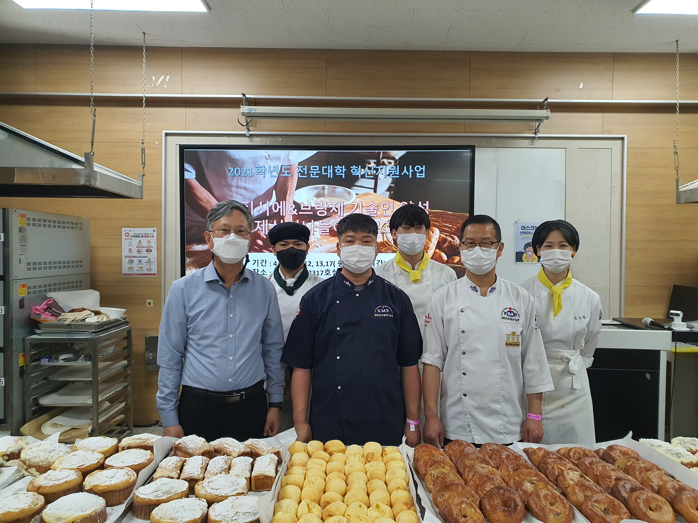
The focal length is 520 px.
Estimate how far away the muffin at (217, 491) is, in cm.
143.5
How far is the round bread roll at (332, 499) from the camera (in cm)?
143.3
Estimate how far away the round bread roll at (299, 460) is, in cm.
170.3
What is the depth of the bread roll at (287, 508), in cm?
136.5
